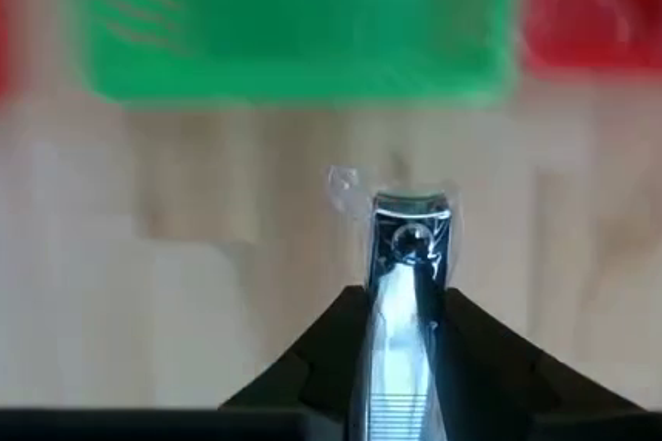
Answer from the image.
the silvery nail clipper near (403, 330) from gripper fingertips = 1.4 centimetres
